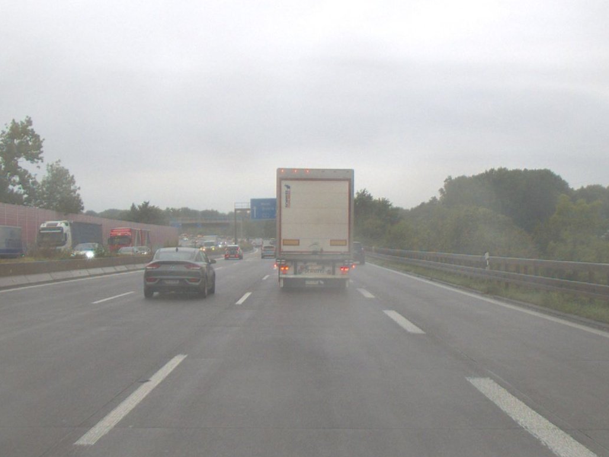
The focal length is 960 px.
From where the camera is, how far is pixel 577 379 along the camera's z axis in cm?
1132

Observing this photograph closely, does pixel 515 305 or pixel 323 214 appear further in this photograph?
pixel 323 214

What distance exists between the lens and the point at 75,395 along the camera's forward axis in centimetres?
1012

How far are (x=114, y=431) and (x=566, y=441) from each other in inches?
147

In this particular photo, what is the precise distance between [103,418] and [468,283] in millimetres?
27048

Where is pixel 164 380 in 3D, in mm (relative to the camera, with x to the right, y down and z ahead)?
(-1635, 1688, 11190)

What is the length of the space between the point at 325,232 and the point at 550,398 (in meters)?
21.4

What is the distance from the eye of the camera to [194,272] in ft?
85.5

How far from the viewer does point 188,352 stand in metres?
14.0

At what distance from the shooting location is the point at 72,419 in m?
8.62

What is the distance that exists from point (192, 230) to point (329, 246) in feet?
14.6

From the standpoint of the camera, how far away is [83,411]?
9.01 metres

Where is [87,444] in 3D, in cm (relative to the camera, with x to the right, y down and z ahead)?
(-169, 161, 751)

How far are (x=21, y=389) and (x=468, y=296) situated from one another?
2146cm

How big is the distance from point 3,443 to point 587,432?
4779 millimetres

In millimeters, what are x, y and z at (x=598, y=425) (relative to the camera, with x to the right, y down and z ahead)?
(2623, 1675, 8432)

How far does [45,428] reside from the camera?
813cm

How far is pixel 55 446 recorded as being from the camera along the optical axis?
743 cm

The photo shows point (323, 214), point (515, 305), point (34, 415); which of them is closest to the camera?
point (34, 415)

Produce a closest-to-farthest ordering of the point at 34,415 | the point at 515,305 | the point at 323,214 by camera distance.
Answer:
the point at 34,415, the point at 515,305, the point at 323,214

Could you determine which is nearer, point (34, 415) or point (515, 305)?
point (34, 415)

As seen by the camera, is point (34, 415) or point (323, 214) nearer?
point (34, 415)

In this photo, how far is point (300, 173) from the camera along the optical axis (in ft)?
102
